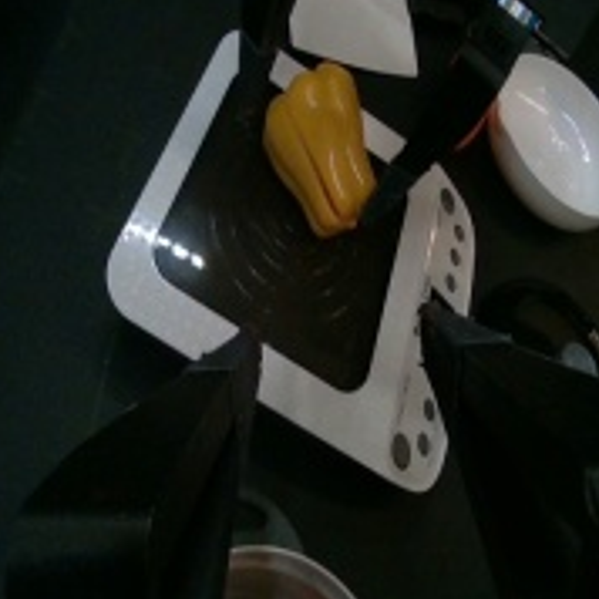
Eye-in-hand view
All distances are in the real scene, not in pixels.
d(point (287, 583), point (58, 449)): 10.4cm
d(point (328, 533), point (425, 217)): 13.0cm
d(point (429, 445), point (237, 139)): 14.4cm
